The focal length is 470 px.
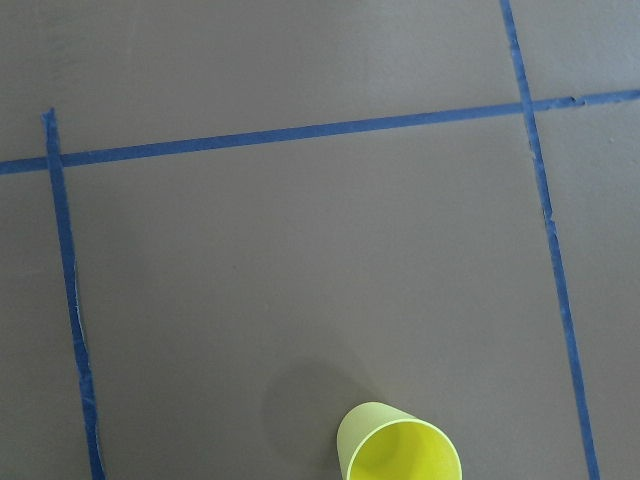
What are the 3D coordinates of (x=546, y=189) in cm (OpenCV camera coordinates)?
(20.0, -4.7, 41.2)

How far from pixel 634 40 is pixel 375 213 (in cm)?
30.7

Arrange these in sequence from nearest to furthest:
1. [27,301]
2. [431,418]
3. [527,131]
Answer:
[27,301] → [431,418] → [527,131]

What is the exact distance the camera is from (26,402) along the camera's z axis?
0.34m

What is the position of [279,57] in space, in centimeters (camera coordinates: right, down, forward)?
(-3.4, -15.3, 38.3)

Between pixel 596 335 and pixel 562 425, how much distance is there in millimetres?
84

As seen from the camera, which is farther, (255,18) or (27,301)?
(255,18)

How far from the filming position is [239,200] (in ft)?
1.21

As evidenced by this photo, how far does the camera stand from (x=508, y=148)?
40.9 cm

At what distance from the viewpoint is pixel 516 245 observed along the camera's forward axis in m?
0.40

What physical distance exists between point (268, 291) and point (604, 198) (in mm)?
313

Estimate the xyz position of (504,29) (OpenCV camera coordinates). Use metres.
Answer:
(0.165, -0.192, 0.418)

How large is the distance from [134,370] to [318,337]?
0.462 feet

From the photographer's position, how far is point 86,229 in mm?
349

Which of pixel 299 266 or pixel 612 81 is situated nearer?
pixel 299 266

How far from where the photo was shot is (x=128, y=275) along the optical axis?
1.154 feet

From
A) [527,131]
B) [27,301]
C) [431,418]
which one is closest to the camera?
[27,301]

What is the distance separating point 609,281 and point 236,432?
1.136ft

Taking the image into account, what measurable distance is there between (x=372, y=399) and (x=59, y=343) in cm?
24.1

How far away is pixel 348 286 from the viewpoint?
14.88 inches

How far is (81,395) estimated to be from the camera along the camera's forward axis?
0.34m

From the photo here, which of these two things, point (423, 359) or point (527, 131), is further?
point (527, 131)

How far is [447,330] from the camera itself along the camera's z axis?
0.39m
